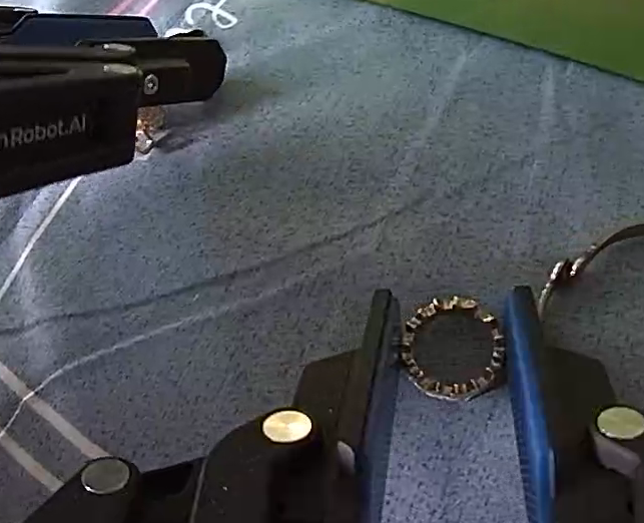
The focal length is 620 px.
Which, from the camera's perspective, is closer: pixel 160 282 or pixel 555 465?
pixel 555 465

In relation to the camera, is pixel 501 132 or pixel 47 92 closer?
pixel 47 92

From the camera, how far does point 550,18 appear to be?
6.04 inches

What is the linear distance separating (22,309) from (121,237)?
0.036m

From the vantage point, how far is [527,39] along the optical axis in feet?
0.542

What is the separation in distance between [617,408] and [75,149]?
0.327 feet

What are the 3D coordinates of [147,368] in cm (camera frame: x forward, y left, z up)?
(14.2, 4.2, -2.6)

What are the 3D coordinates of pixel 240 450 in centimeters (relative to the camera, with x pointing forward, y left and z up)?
(7.9, 1.1, -2.5)

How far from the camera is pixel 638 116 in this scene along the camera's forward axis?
150mm

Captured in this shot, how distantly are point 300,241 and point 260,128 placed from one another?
0.136 ft

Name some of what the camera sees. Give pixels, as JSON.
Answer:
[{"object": "small toothed ring", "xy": [450, 352]}]

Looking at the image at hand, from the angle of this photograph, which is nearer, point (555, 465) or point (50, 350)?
point (555, 465)

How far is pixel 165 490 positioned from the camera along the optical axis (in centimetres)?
8.1

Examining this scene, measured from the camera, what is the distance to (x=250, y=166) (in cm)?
16.7

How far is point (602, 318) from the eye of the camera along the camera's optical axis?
4.91 inches

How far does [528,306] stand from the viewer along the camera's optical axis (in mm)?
112

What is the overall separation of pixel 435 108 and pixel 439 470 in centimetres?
9.7

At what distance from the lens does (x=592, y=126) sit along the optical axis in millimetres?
151
